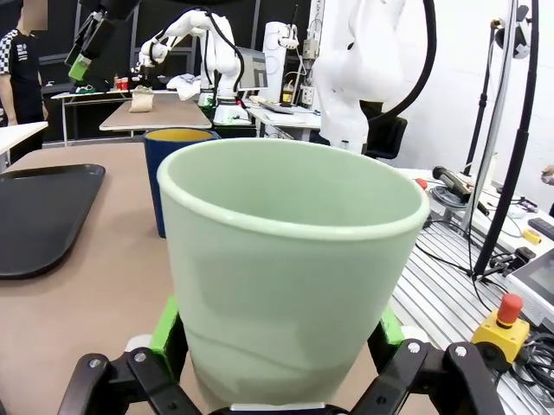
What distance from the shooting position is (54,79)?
334.9cm

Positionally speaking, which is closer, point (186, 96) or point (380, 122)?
point (380, 122)

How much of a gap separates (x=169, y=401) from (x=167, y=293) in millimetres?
207

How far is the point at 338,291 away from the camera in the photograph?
69 millimetres

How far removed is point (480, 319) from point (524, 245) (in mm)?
375

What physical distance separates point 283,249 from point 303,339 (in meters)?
0.029

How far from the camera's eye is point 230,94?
1681 mm

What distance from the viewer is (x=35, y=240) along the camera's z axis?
11.66 inches

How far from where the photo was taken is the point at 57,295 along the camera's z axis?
23.4cm

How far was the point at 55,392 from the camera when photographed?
0.149 m

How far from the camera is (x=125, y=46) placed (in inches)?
140.27

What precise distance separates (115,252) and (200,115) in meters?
1.714

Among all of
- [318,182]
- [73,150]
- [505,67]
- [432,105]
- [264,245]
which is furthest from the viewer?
[432,105]

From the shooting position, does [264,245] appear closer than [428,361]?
Yes

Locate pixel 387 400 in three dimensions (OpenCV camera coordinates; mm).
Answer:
(30, 50, 70)

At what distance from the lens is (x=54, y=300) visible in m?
0.227

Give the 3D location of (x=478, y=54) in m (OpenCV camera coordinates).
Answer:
(1.666, -1.317, 1.951)

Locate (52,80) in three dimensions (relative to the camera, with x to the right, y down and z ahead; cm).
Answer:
(-316.5, -188.7, 334.1)

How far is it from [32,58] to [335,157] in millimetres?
2199

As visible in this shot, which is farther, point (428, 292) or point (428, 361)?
point (428, 292)

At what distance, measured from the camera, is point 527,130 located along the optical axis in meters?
0.382

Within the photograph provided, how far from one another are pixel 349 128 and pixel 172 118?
55.58 inches

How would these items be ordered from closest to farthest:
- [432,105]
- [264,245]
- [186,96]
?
[264,245]
[432,105]
[186,96]
